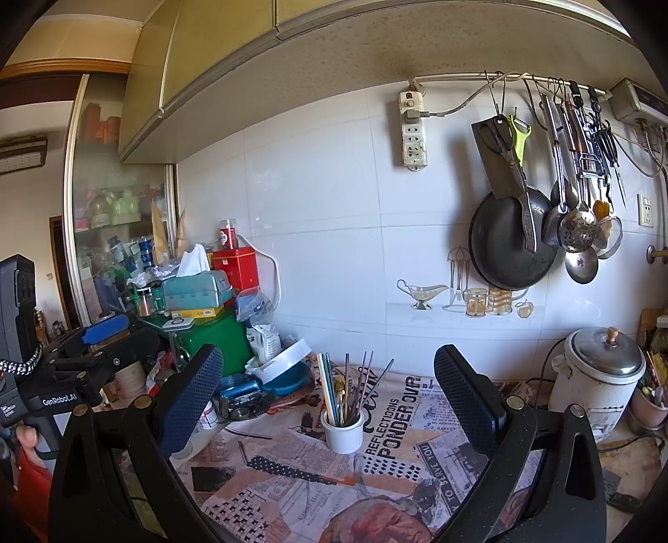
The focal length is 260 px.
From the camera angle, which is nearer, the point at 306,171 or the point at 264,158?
the point at 306,171

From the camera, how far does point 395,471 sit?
1.346 feet

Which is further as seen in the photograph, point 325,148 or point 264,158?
point 264,158

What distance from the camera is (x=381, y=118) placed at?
1.862 ft

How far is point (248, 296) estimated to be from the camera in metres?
0.738

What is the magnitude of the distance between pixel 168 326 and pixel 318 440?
517 mm

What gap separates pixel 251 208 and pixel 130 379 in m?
0.670

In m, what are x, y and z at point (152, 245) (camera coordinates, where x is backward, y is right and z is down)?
(-0.862, -0.702, -0.122)

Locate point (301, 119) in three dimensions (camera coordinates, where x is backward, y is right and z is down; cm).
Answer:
(-66.6, -7.6, -46.7)

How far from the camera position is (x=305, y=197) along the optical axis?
2.362ft

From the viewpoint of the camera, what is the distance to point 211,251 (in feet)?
2.954

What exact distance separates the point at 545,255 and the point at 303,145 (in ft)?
2.287

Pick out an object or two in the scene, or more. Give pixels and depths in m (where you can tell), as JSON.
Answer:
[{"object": "dark polka-dot handled utensil", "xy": [292, 470], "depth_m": 0.441}, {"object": "black pan", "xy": [512, 240], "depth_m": 0.434}, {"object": "rice cooker", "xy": [597, 380]}, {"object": "wall rail", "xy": [543, 82]}]

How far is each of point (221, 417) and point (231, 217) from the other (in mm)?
661

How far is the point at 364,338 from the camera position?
73.7 centimetres

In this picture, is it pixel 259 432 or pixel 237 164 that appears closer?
pixel 259 432

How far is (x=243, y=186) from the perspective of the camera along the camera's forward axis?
0.816 m

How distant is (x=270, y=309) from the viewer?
77.0 centimetres
